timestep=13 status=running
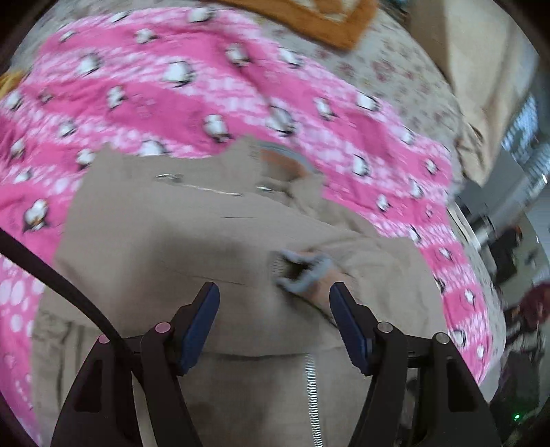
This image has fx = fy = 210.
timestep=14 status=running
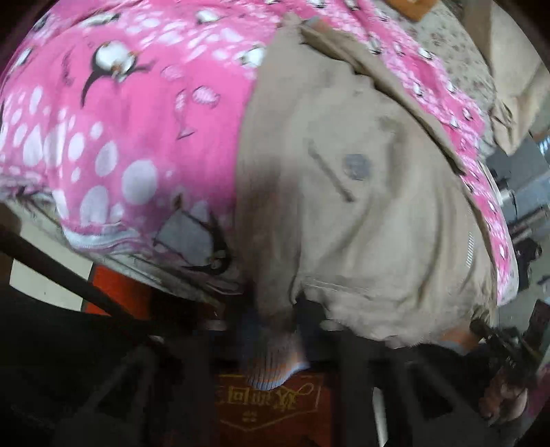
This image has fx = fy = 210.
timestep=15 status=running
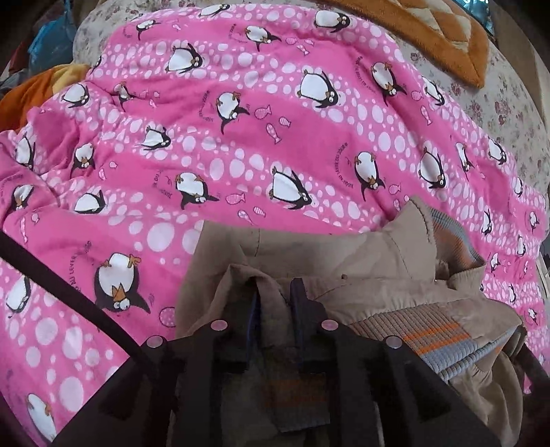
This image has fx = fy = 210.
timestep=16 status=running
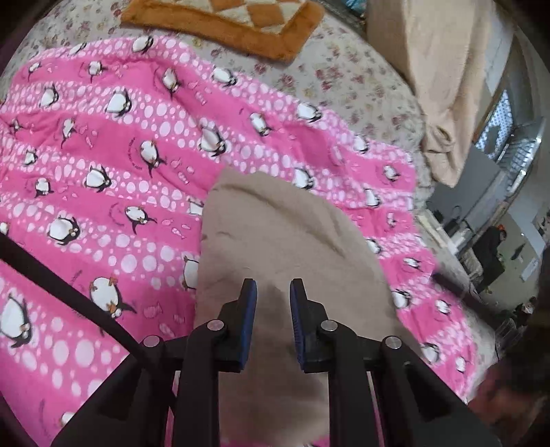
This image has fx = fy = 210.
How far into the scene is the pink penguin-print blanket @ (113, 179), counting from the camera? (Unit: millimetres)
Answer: 262 mm
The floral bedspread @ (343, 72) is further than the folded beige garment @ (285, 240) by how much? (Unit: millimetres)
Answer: 147 mm
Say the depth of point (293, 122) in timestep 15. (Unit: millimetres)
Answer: 220 mm
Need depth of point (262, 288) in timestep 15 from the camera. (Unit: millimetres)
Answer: 108 mm
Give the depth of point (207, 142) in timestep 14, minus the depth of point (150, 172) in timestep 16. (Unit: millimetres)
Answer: -200 mm
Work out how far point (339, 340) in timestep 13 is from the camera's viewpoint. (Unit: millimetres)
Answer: 171 mm
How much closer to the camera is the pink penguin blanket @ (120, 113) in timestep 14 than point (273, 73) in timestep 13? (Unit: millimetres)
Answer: 201 mm
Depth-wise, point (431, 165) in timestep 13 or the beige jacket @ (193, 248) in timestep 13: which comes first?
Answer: the beige jacket @ (193, 248) in timestep 13
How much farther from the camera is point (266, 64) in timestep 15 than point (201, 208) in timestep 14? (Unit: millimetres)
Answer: 103 mm
